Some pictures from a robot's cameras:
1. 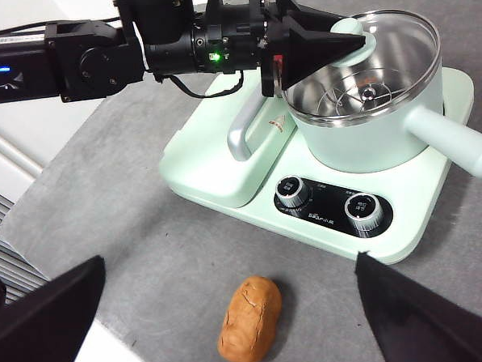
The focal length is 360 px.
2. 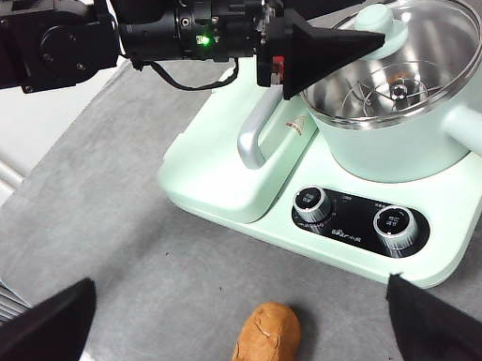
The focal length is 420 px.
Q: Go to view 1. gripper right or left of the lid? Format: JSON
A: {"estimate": "left"}
